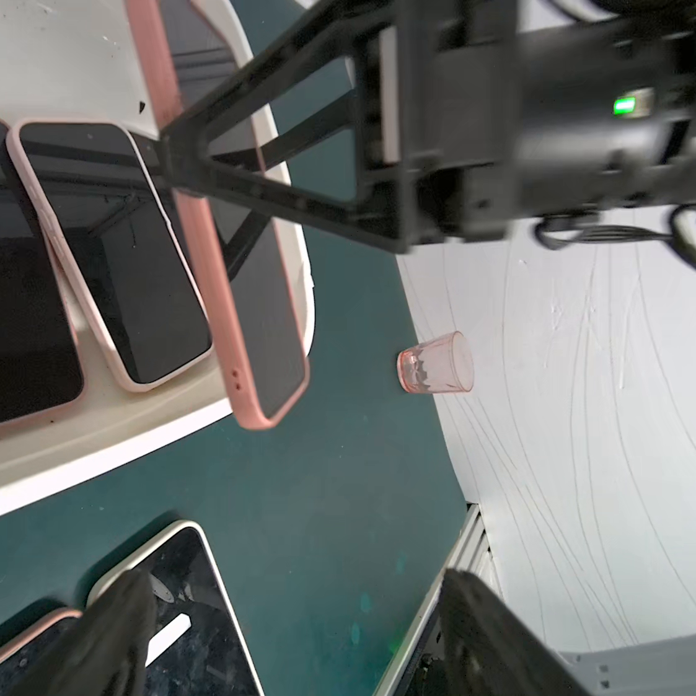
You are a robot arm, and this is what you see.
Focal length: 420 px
> Along the gripper's pointing direction, how far is the fingertip plane from the pink-cased phone seen at <199, 210>? No need to be exact.
0.09 metres
> State whether the pink-cased phone seen at <199, 210> appears left or right of the gripper.
Left
> In the wrist image, what vertical offset does the pink-cased phone seen at <199, 210> have from the end effector's pointing axis? No need to be exact.
0.07 metres up
